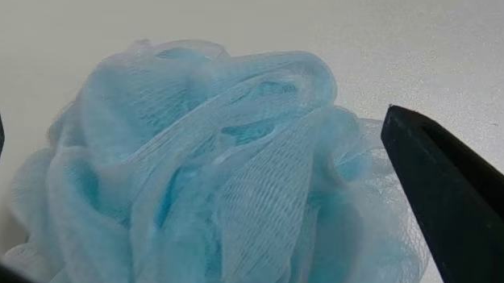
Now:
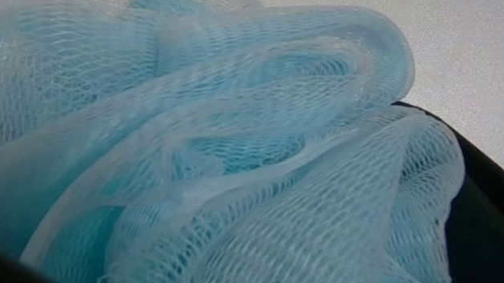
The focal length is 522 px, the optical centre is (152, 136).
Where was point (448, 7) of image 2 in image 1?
[392, 60]
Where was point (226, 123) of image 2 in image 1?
[224, 115]
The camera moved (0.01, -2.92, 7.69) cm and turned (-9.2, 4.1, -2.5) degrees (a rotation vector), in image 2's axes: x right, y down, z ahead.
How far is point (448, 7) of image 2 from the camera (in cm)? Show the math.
Match in image 1: (392, 60)
Lens distortion: small
With the camera's turn undone = (392, 60) rotated by (9.2, -4.1, 2.5) degrees = (360, -15)
Parallax in x = 360 - 448 = -88 px
Pixels from centre = 360 - 152 = 208 px
Depth = (focal length × move right - pixels from centre × move ahead) / parallax = (522 × 0.01 - 208 × 7.69) / (-88) = (5.22 - 1599.52) / (-88) = -1594.3 / (-88) = 18.1 cm
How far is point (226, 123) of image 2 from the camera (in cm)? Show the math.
Match in image 1: (224, 115)
Lens distortion: small
With the camera's turn undone = (224, 115) rotated by (9.2, -4.1, 2.5) degrees = (190, 33)
Parallax in y = 33 - 123 = -90 px
Pixels from centre = 33 - 136 = -103 px
Depth = (focal length × move down - pixels from centre × move ahead) / parallax = (522 × (-2.92) - (-103) × 7.69) / (-90) = (-1524.24 - (-792.07)) / (-90) = -732.17 / (-90) = 8.1 cm
